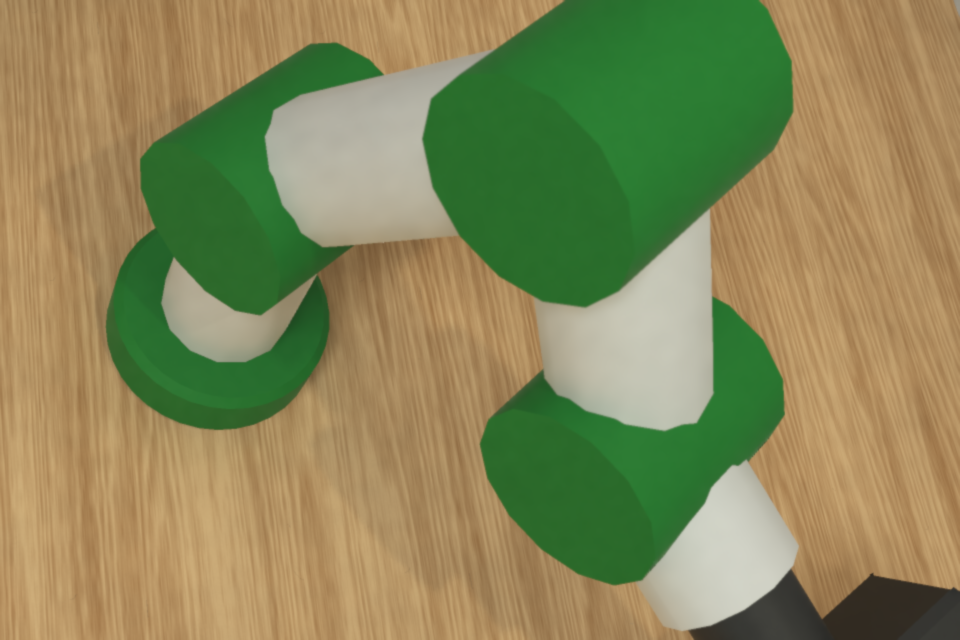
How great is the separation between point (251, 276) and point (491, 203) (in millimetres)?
157

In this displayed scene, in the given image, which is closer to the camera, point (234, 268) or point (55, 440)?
point (234, 268)

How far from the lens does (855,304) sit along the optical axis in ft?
2.86

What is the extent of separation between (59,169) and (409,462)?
228mm

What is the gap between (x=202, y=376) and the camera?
66.5 cm

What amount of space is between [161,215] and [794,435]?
39.9cm

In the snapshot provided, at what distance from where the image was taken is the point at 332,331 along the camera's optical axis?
0.74 m

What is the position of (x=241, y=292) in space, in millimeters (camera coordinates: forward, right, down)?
(573, -94, -11)

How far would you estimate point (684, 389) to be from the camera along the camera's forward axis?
0.49 meters

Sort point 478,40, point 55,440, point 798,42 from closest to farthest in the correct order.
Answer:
point 55,440
point 478,40
point 798,42

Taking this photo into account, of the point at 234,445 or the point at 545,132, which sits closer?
the point at 545,132

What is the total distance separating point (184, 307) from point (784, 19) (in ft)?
1.63

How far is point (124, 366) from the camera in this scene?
0.67m

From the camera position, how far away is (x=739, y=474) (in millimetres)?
525

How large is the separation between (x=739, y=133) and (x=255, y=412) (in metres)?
0.33

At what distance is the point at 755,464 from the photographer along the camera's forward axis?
2.613ft

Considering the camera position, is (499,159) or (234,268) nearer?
(499,159)

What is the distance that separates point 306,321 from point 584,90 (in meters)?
0.33

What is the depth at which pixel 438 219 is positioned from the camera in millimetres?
483

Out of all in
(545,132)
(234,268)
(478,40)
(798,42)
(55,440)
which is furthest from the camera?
(798,42)

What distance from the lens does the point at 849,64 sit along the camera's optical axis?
0.96 metres

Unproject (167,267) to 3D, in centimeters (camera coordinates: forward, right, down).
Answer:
(68.2, -14.7, -2.5)

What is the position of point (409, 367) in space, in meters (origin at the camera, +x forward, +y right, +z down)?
(0.746, -0.036, 0.024)
